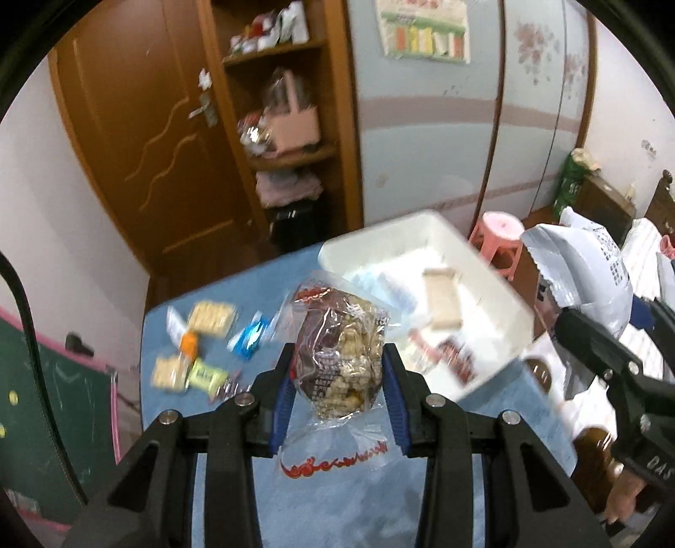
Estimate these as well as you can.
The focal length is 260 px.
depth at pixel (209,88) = 872mm
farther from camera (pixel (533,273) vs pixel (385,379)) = pixel (533,273)
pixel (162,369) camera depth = 375mm
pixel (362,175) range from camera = 893mm
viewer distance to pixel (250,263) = 1540mm
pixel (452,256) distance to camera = 458mm
